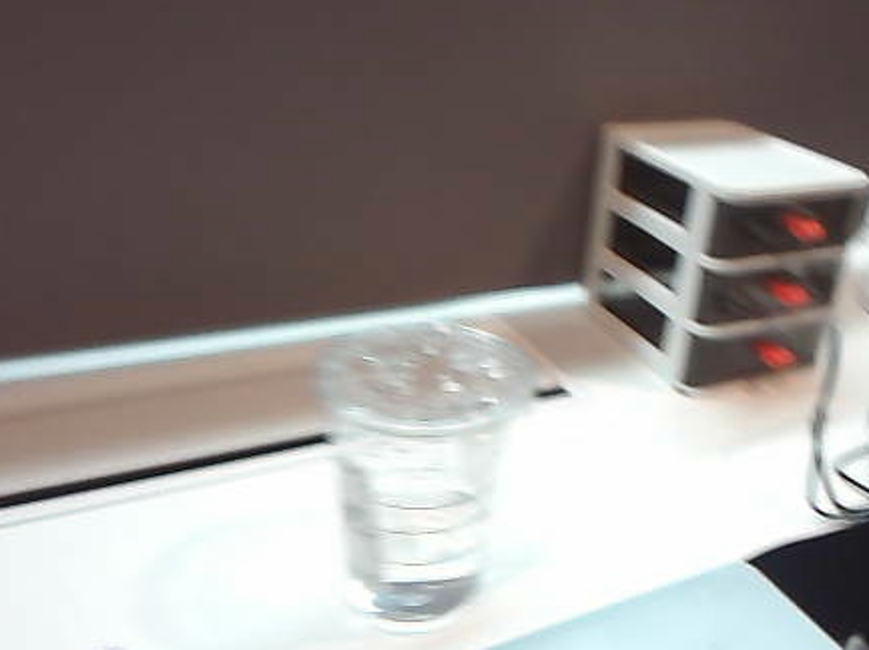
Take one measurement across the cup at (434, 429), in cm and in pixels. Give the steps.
Actual size ~ 13.1 cm
Endpoints: (419, 323), (460, 603)
Size in the image = sqrt((460 - 419)**2 + (603 - 323)**2) = 283 px
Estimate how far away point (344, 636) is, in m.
0.410
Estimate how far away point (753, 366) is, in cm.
66.3
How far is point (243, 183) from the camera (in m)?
0.591
